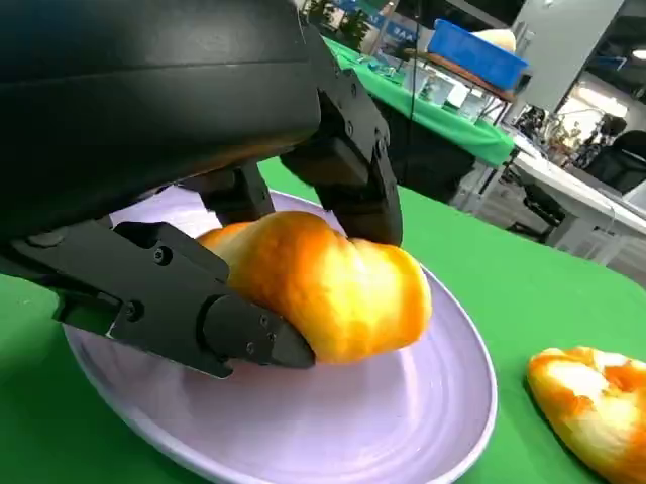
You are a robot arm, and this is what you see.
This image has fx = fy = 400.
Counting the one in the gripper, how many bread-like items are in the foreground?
There are two bread-like items in the foreground.

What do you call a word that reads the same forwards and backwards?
A word that reads the same both ways is called a palindrome.

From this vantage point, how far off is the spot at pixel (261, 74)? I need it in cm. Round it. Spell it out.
Eight centimetres

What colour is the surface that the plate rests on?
The plate rests on a green surface.

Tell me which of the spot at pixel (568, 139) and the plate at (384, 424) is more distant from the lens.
The spot at pixel (568, 139)

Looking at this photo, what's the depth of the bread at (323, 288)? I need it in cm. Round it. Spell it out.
Twelve centimetres

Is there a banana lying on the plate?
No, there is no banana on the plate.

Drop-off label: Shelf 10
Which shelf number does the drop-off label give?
Shelf 10

